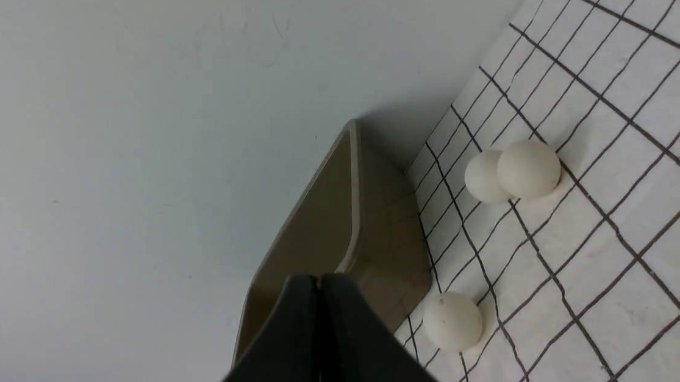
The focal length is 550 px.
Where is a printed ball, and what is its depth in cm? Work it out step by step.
Location: (453, 315)
Endpoints: (423, 321), (482, 321)
Apparent size = 482 - 423 = 59 px
Real size ≈ 4.0 cm
Distance = focal length * real size / apparent size = 550 * 4.0 / 59 = 37.3 cm
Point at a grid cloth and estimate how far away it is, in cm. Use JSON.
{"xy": [561, 261], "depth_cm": 34.8}
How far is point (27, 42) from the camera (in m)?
0.581
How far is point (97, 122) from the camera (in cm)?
63.1
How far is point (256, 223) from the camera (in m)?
0.705
